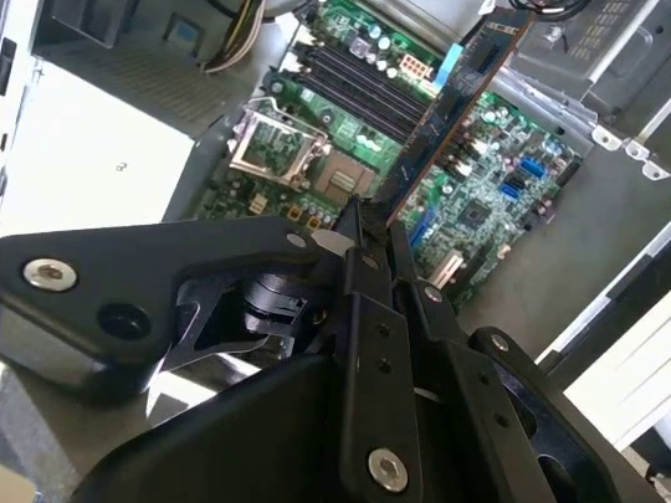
[request] In this picture, how far from the camera is the spot at (x=148, y=267)? Give it in cm. Leave out the unit.
[reply] 8.1
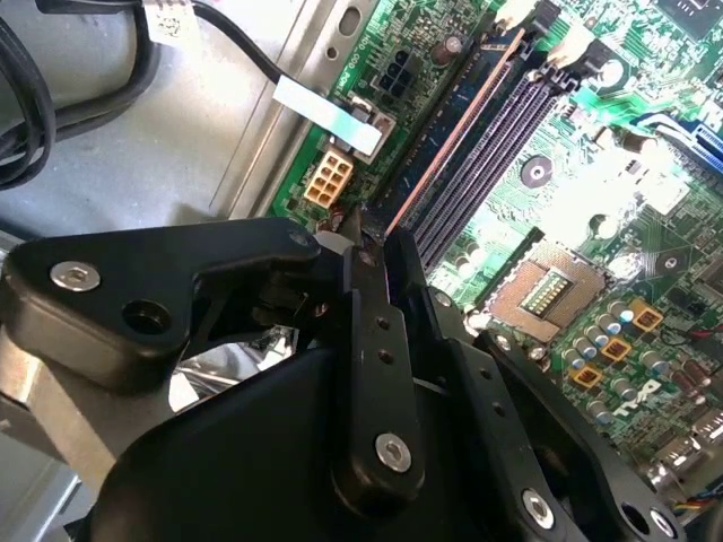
[request] In this picture, how far from the camera is the spot at (x=193, y=157)? Give it in cm. Leave out the unit.
[reply] 17.6
